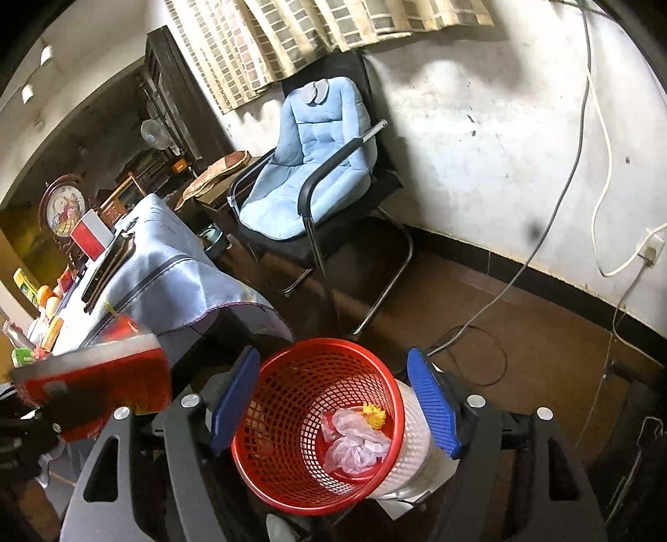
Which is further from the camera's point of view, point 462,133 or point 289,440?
point 462,133

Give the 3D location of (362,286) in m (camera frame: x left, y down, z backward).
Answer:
(-0.115, 0.011, -1.081)

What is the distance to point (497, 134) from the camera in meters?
0.49

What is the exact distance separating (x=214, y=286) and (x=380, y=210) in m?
0.89

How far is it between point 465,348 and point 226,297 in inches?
30.56

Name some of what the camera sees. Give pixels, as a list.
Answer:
- crumpled clear bag (354, 442)

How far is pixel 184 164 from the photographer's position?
7.800 feet

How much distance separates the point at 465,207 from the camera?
0.76 metres

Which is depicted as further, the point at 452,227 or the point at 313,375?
the point at 452,227

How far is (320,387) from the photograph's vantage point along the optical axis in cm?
35.8

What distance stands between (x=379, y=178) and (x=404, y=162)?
139 millimetres

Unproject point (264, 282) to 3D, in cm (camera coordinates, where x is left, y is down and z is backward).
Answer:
(38.2, -0.6, -134.7)

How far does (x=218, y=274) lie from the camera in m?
0.22

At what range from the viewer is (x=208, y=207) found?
1.27 metres

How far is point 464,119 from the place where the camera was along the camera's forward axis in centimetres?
52.7

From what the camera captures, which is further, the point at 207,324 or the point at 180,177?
the point at 180,177

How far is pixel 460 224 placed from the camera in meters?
0.83

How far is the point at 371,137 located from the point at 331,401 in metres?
0.67
